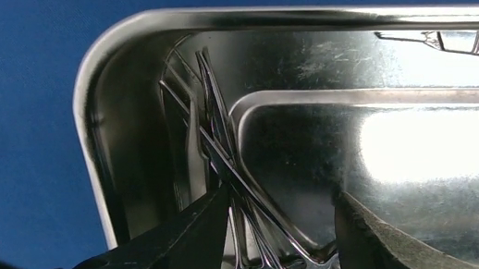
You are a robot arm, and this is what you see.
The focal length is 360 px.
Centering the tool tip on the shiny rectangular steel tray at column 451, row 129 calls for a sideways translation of 3 inches right.
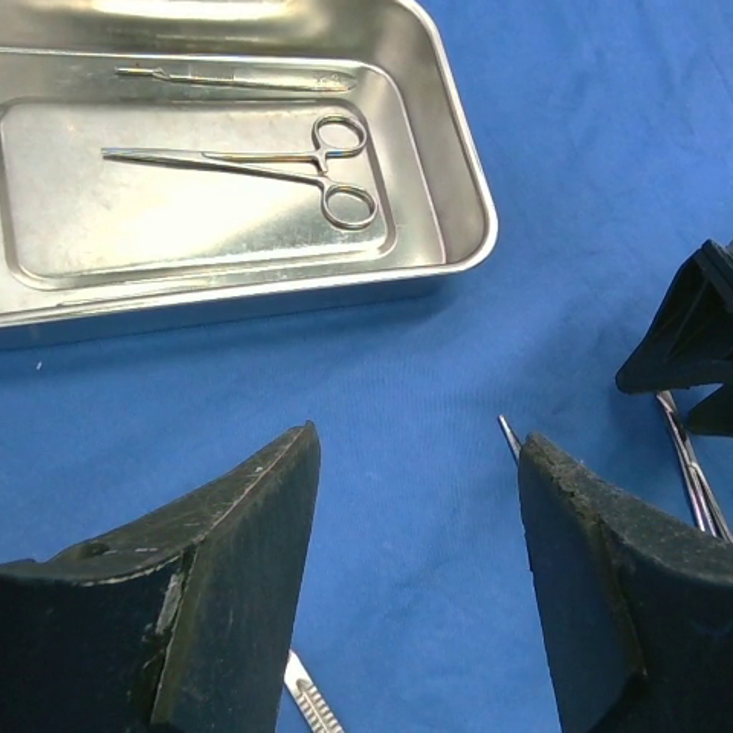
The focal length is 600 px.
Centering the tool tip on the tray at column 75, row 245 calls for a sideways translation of 6 inches left.
